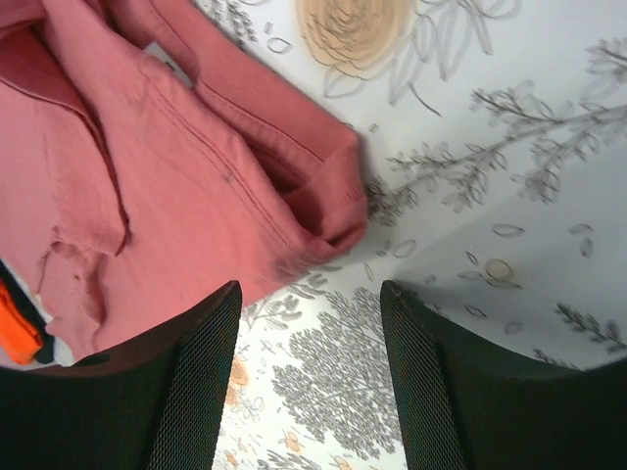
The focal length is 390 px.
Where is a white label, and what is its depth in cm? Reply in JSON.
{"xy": [153, 49], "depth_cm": 16.1}
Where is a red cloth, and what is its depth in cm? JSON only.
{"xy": [220, 181], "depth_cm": 16.2}
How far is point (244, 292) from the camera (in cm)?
19.7
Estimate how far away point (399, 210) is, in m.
0.132
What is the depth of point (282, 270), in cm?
16.2
